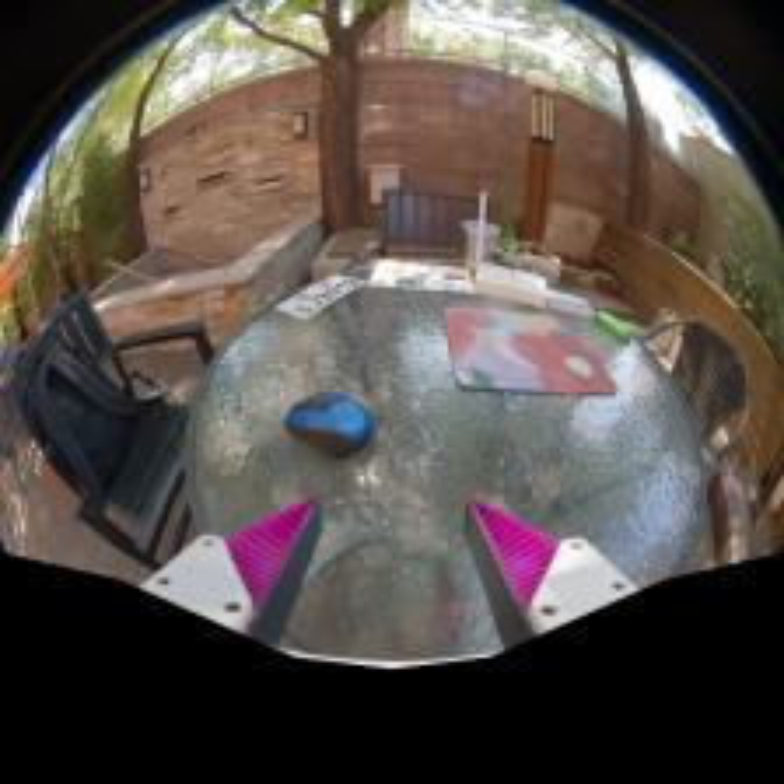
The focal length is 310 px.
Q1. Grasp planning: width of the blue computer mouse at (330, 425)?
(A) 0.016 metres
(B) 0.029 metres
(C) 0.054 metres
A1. (C) 0.054 metres

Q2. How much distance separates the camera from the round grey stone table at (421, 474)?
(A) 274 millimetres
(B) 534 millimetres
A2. (A) 274 millimetres

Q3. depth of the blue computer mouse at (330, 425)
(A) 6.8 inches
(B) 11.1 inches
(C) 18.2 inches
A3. (B) 11.1 inches

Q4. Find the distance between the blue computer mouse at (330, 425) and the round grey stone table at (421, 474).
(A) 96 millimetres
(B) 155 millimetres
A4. (A) 96 millimetres

